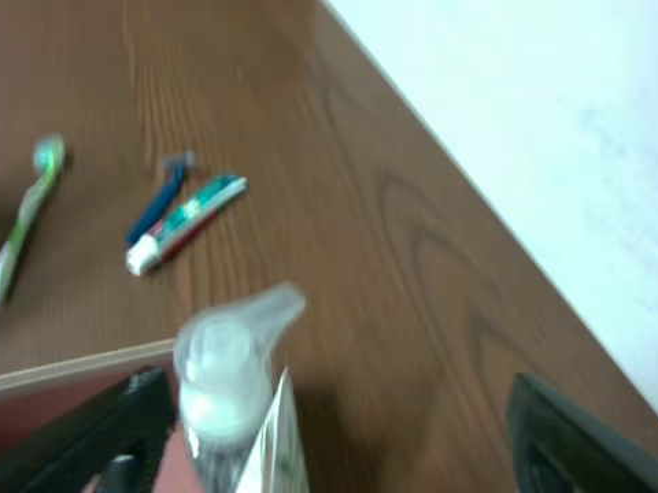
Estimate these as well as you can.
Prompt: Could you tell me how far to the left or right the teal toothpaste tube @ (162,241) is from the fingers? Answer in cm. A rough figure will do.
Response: 15 cm left

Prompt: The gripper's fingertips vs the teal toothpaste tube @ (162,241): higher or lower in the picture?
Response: lower

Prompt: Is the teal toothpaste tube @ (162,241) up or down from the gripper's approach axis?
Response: down

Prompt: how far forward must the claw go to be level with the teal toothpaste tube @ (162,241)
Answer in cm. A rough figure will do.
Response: 28 cm

